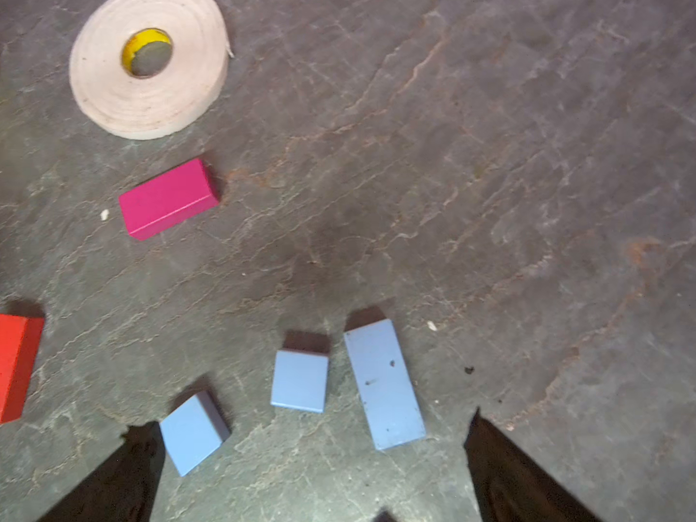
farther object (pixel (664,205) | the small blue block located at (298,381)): pixel (664,205)
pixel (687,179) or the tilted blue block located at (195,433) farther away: pixel (687,179)
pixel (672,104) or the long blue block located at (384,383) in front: the long blue block located at (384,383)
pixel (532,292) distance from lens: 21cm
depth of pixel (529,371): 20cm
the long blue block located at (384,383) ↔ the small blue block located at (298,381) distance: 5cm
